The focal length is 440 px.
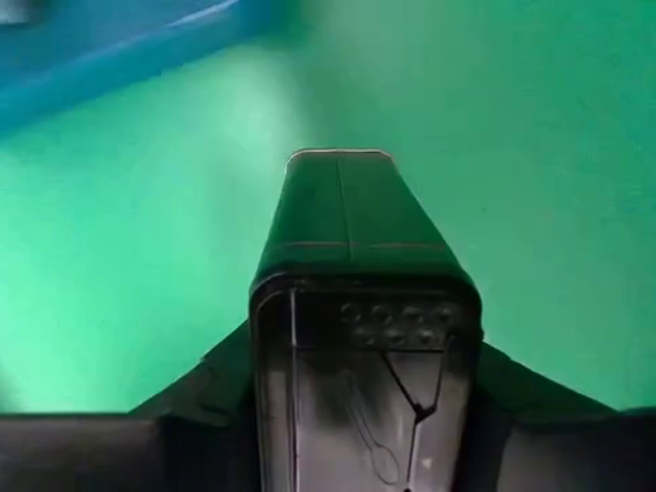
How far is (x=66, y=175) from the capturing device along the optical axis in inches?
7.47

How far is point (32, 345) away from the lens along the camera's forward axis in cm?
21.5

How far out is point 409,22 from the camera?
0.168m

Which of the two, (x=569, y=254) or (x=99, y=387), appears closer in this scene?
(x=569, y=254)

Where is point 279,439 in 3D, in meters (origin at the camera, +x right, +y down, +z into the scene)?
(-0.007, 0.029, 0.065)

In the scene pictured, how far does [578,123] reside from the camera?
6.88 inches

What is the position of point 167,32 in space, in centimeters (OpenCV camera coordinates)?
(-6.2, -8.2, 16.6)

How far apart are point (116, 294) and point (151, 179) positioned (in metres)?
0.060

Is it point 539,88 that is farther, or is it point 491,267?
point 491,267

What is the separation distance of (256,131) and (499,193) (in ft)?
0.334

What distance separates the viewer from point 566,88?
17.2cm

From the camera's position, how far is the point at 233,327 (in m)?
0.206

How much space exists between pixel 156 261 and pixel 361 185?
0.135 metres

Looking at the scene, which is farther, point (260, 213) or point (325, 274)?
point (260, 213)

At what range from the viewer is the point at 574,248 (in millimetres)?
188

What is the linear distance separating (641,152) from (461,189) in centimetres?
6.8

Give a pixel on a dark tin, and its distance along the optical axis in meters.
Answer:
[364,260], 0.062 meters

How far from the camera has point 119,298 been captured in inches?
8.08
